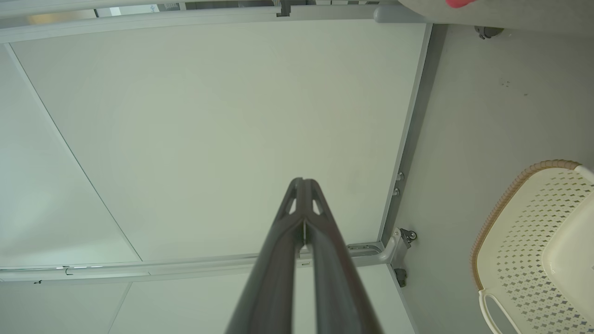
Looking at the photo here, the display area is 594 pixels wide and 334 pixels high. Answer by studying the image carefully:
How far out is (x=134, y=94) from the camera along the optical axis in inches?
27.10

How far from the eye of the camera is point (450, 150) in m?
0.69

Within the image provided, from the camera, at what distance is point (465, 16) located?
0.26 m

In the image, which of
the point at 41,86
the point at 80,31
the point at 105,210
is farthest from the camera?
the point at 105,210

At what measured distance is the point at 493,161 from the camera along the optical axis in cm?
54.1

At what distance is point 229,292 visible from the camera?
0.94 meters

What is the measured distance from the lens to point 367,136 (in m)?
0.82

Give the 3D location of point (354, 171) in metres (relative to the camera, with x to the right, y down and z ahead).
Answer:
(0.229, 0.021, 0.895)

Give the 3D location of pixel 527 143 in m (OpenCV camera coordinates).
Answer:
(0.480, -0.047, 0.454)

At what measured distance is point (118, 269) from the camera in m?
1.06

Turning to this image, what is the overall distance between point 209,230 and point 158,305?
35.3 cm

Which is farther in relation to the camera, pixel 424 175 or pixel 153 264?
pixel 153 264

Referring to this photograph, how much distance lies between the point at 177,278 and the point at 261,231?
1.398 feet

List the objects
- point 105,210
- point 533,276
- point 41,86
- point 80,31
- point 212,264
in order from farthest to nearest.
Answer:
point 212,264 → point 105,210 → point 41,86 → point 80,31 → point 533,276

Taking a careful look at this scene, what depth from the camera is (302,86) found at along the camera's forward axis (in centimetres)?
71.1

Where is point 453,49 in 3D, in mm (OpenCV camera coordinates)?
(449, -335, 636)

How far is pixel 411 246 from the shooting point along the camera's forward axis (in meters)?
0.95

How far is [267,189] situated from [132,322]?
743 millimetres

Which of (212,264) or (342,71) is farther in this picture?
(212,264)

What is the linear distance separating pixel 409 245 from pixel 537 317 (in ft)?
1.74

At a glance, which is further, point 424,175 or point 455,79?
point 424,175

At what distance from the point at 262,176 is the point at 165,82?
17.43 inches

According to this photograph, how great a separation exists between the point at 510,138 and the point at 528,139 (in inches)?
1.64
